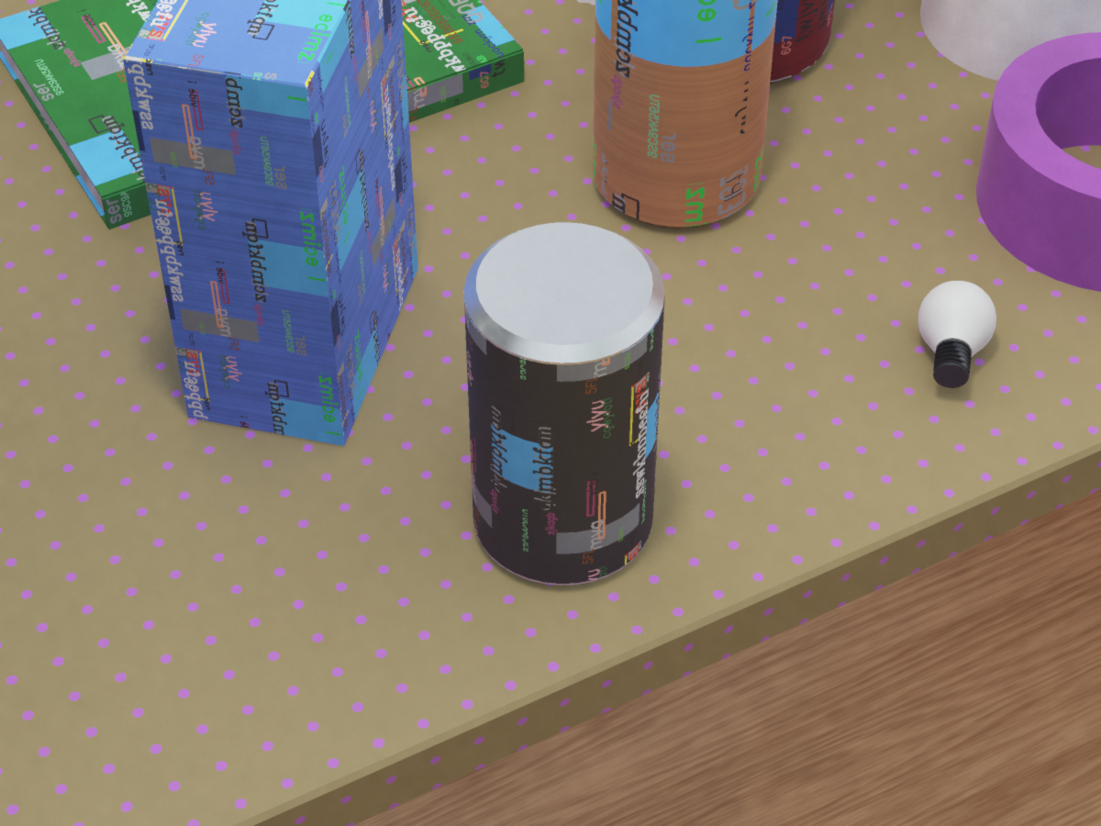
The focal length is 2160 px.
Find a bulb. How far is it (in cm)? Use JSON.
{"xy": [956, 329], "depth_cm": 83.2}
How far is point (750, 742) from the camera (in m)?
1.572
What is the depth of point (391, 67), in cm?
79.2
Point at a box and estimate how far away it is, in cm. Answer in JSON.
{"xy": [277, 201], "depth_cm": 73.6}
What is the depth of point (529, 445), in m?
0.720
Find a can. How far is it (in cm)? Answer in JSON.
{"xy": [563, 400], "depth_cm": 70.1}
